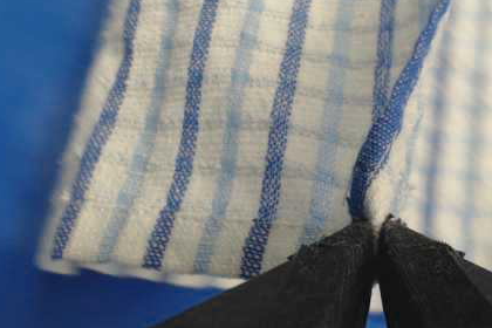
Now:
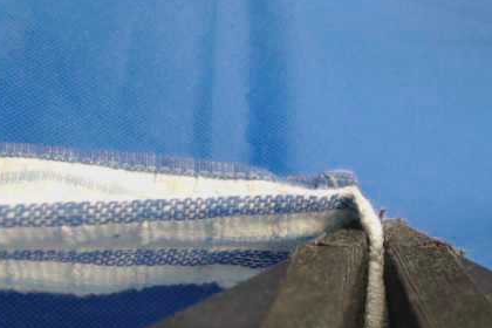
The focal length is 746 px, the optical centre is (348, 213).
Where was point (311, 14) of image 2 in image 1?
out of view
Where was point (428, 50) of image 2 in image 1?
out of view
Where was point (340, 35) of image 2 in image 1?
out of view
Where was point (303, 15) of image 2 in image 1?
out of view
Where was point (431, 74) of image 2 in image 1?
out of view
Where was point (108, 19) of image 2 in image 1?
out of view
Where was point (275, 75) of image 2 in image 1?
out of view
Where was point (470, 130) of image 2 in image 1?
out of view
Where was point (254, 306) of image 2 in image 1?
on the gripper
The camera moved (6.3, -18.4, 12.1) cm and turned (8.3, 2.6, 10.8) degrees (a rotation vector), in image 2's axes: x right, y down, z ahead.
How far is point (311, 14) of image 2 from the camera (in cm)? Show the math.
In image 1: out of view, so can't triangulate
Depth: about 29.7 cm
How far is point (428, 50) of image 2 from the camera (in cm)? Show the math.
In image 1: out of view, so can't triangulate
Depth: about 30.3 cm
